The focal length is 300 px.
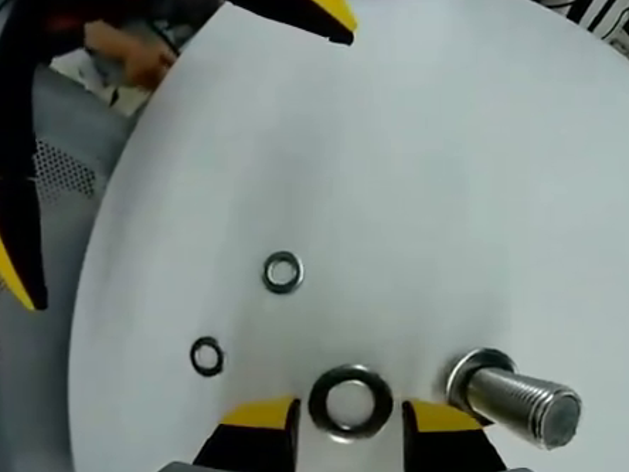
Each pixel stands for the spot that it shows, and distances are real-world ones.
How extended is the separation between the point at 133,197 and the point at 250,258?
0.091 m

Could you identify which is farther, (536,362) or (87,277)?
(87,277)

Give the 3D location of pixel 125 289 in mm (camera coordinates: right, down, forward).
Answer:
(-107, 27, 144)

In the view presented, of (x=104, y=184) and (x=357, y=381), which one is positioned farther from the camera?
(x=104, y=184)

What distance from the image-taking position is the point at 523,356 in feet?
0.365

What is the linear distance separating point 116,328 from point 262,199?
111 millimetres

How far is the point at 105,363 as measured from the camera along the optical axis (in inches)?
5.23

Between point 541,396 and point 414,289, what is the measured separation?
0.077 meters

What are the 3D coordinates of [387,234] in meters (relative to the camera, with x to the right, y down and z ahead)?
(0.034, -0.001, 0.136)

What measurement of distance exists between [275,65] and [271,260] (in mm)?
132

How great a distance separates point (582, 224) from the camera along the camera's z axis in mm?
126

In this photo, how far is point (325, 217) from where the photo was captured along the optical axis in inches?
5.58

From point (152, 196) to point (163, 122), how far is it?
2.21 inches

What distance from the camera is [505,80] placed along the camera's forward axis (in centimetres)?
16.0

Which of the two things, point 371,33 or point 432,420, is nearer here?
point 432,420

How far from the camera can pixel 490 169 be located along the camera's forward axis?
5.55 inches

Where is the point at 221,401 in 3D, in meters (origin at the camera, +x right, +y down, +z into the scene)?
(-0.046, 0.076, 0.121)

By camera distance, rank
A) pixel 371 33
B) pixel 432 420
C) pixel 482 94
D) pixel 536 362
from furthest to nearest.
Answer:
1. pixel 371 33
2. pixel 482 94
3. pixel 536 362
4. pixel 432 420

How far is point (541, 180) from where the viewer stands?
136 mm

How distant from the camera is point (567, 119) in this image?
0.148 m

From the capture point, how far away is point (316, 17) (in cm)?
7.3

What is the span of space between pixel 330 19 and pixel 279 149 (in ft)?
0.288

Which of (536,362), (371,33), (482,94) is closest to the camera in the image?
(536,362)
